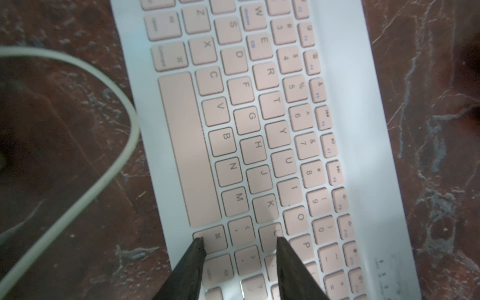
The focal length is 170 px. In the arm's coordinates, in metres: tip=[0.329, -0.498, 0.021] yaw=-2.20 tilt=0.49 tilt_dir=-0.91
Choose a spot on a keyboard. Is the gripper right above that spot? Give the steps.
Keyboard: pixel (252, 77)
Going straight down, the gripper lands at: (238, 239)
Gap right in the picture ≈ 0.010 m
Gap up in the picture ≈ 0.091 m
Picture right, in the arm's axes = (cos(yaw), sin(yaw)) = (cos(-2.20), sin(-2.20)) = (-0.589, -0.808)
Picture up, in the arm's axes = (-sin(yaw), cos(yaw)) = (0.808, -0.589)
Move = gap right · picture right + gap up · picture up = 0.010 · (-0.589, -0.808) + 0.091 · (0.808, -0.589) = (0.068, -0.062) m
Target = tip + move = (0.329, -0.498) + (0.068, -0.062) = (0.397, -0.560) m
Distance to move = √(0.068² + (-0.062)²) = 0.092 m
Lined up (within 0.02 m)? 0.092 ≥ 0.02, so no
